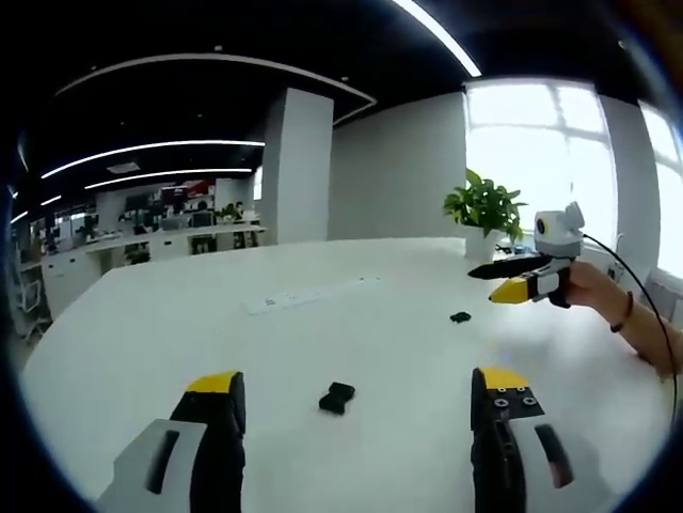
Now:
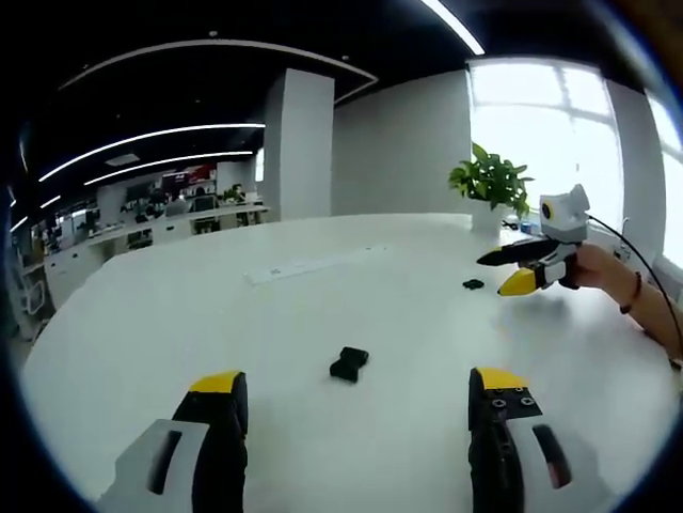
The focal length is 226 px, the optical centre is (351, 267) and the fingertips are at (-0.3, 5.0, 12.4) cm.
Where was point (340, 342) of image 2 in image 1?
[329, 377]
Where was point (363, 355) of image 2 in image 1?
[350, 390]
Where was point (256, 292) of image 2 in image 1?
[251, 320]
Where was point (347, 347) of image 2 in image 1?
[335, 383]
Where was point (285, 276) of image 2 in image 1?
[280, 307]
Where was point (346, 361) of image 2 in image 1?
[334, 396]
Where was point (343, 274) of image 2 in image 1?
[335, 306]
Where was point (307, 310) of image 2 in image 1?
[300, 344]
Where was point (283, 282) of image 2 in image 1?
[277, 313]
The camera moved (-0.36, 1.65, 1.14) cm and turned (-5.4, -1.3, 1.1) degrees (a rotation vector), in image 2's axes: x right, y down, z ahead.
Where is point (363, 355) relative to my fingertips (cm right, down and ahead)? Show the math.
Same point in image 1: (350, 390)
Lens distortion: too large to triangulate
Estimated depth ≈ 15.2 cm
Right of the camera ≈ 0.9 cm
Down from the camera ≈ 6.3 cm
Offset = (right, down, depth) - fingertips = (0.9, 6.3, 15.2) - (-0.3, 5.0, 12.4) = (1.2, 1.3, 2.8) cm
Between the fingers? no
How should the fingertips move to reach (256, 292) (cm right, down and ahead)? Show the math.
Same point in image 1: (251, 320)
Lens distortion: small
Without the rotation = (251, 320) rotated by (5.4, 1.3, -1.1) degrees = (260, 299)
Disparity in y = 299 - 292 = 7 px, too small to triangulate
Estimated depth ≈ 25.7 cm
Right of the camera ≈ -11.5 cm
Down from the camera ≈ 3.1 cm
Offset = (right, down, depth) - fingertips = (-11.5, 3.1, 25.7) - (-0.3, 5.0, 12.4) = (-11.2, -1.9, 13.3) cm
Between the fingers? no
